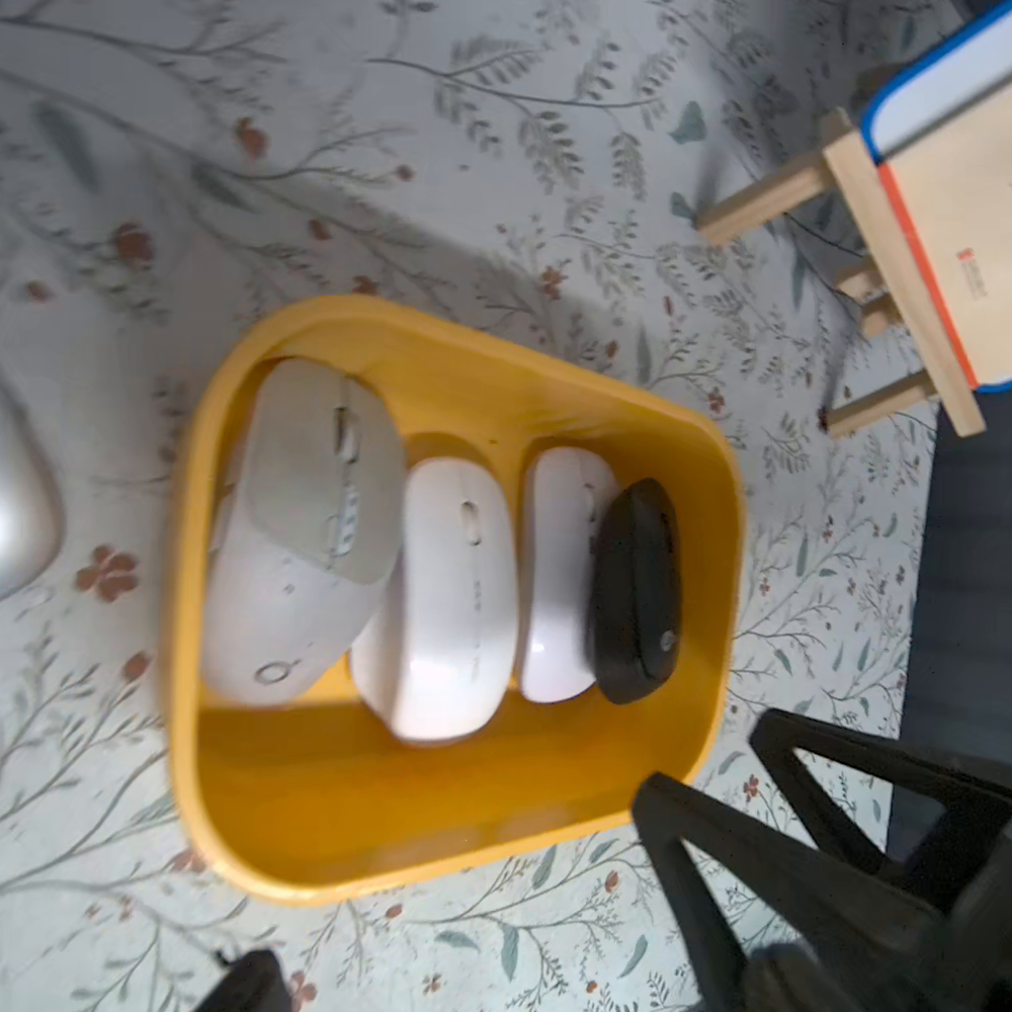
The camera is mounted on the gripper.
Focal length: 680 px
Query: What's the range from the camera to the black mouse seen at [639, 584]? A rough figure will do.
Result: 284 mm
Query: What's the span of the black mouse seen at [639, 584] along its longest direction? A rough figure will do.
Result: 88 mm
